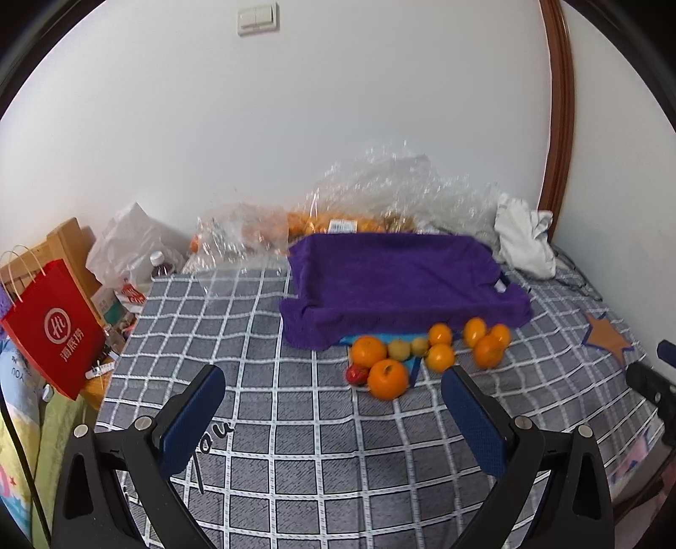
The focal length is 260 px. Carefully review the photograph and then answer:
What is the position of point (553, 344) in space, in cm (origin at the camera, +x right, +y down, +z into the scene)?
(32.6, 7.6, 27.9)

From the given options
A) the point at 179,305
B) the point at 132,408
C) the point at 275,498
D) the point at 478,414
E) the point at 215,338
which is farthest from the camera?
the point at 179,305

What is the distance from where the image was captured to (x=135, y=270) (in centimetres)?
44.2

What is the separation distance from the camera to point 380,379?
239 millimetres

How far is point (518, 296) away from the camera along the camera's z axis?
0.32 meters

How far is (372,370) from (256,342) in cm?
14.7

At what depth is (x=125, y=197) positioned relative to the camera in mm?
497

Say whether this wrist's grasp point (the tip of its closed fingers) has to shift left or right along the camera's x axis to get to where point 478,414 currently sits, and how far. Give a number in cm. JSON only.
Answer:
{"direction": "right", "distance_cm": 4.9}

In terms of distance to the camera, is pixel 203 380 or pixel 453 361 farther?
pixel 453 361

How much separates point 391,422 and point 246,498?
0.16m

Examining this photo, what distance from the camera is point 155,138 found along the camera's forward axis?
427 mm

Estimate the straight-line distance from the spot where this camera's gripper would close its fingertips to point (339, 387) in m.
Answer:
0.15

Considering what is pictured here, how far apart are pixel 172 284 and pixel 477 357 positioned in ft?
1.55

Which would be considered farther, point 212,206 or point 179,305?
point 212,206

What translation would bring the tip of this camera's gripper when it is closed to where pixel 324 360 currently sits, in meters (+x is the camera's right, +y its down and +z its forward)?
(-0.010, 0.042, 0.162)

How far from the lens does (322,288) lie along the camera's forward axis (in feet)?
1.27

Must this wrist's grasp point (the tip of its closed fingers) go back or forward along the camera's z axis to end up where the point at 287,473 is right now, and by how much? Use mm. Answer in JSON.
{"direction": "forward", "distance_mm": 57}

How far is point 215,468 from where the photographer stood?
18.4 cm

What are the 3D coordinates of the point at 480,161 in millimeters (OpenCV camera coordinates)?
(371, -336, 521)

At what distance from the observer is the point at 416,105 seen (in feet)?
1.46

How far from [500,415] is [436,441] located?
17.9cm

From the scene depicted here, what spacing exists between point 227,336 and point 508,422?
1.055 feet

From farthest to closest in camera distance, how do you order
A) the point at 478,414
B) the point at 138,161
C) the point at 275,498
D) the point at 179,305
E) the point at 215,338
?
1. the point at 138,161
2. the point at 179,305
3. the point at 215,338
4. the point at 275,498
5. the point at 478,414

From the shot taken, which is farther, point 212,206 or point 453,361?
point 212,206

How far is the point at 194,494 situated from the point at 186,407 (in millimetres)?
190

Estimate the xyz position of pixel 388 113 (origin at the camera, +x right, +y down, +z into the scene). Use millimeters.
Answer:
(119, -390, 458)

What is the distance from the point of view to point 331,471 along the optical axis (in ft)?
0.62
